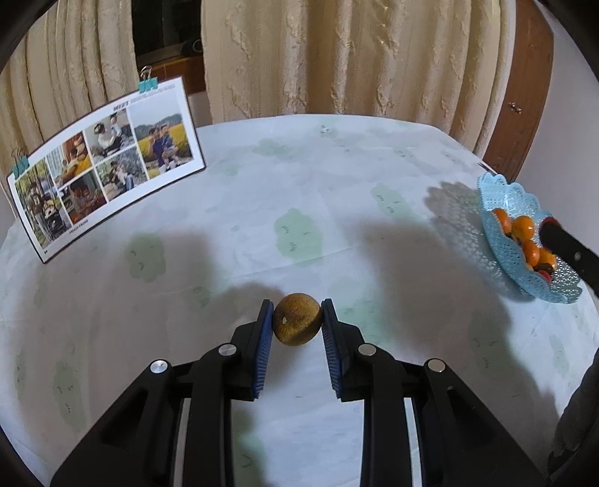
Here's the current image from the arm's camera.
The z-distance from the camera to the photo collage card @ column 138, row 144 is 21.9 cm.
The real width of the round brown fruit @ column 298, row 313 is roughly 2.4 cm.
Between the photo collage card @ column 138, row 144 and the round brown fruit @ column 298, row 313, the distance is 28.2 cm.
